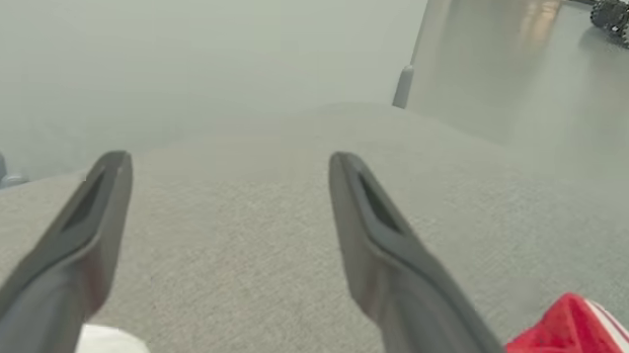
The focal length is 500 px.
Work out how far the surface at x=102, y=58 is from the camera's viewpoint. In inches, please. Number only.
24
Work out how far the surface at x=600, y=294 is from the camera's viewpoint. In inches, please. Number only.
15
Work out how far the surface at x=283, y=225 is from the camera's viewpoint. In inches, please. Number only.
15
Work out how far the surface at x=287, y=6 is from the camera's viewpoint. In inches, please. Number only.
31
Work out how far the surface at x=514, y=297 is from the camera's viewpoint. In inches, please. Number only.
14
